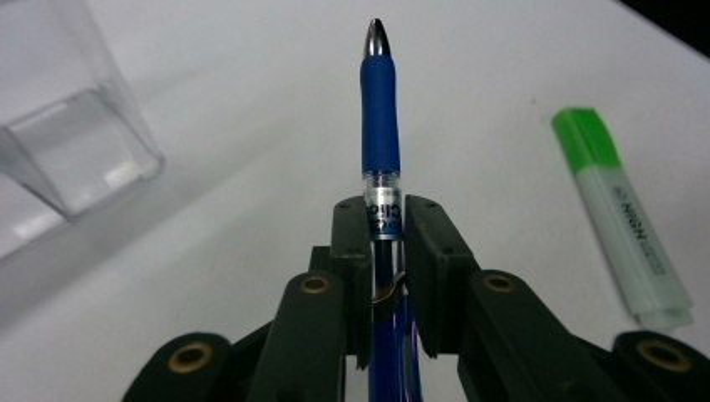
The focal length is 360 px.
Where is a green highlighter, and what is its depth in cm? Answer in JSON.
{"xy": [658, 304], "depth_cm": 16.0}
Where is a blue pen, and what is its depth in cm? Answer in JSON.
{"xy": [392, 360], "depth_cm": 8.4}
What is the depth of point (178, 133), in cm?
17.2
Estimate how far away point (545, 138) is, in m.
0.21
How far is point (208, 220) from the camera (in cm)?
15.7
